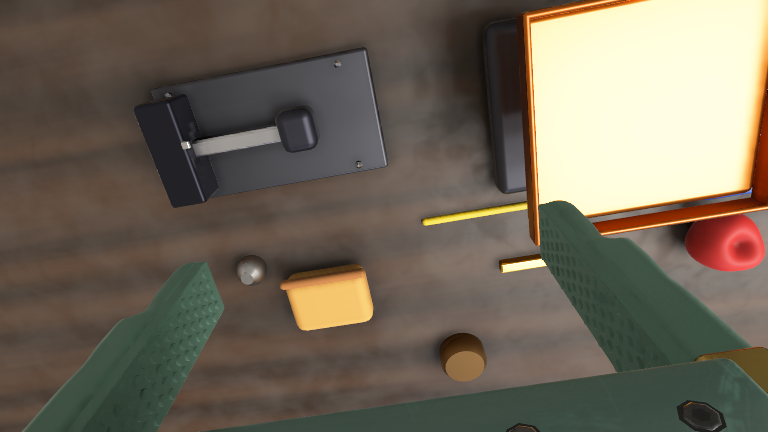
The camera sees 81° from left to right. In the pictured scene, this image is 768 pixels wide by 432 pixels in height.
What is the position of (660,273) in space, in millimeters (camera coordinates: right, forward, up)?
(61, 100, -13)

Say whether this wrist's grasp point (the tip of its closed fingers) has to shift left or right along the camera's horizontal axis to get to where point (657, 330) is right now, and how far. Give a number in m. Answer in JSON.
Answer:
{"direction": "right", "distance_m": 0.055}

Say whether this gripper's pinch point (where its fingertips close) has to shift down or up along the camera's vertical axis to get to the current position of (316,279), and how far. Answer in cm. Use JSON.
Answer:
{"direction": "down", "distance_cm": 4.5}

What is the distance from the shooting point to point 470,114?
0.38 metres

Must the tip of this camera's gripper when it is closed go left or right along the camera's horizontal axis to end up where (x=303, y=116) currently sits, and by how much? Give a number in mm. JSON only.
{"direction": "left", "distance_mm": 58}

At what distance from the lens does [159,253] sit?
0.44 meters

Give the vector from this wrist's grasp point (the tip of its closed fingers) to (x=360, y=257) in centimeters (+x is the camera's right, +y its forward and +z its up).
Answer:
(-1.9, 28.5, -2.6)

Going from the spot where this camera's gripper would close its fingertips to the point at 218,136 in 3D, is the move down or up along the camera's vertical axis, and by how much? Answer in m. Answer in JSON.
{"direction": "up", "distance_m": 0.078}

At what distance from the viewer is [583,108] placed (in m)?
0.26

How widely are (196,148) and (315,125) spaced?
9.8cm

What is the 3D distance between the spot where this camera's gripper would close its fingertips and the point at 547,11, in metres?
0.17

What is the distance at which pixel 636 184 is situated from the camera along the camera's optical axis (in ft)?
0.92

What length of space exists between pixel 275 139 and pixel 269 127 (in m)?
0.01

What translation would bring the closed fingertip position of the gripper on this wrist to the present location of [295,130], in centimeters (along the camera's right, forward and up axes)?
(-6.5, 19.5, 8.1)

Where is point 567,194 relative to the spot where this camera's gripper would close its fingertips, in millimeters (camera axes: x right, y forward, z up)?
(120, 132, 28)

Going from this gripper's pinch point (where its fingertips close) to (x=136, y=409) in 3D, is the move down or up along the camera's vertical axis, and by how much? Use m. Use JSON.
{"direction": "down", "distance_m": 0.031}

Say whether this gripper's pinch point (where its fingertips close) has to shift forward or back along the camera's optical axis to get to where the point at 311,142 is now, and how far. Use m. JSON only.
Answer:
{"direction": "forward", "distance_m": 0.200}

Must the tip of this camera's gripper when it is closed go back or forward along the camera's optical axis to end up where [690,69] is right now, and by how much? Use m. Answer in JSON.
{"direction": "forward", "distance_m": 0.101}

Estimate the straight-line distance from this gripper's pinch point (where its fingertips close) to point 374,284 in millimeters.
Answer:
303
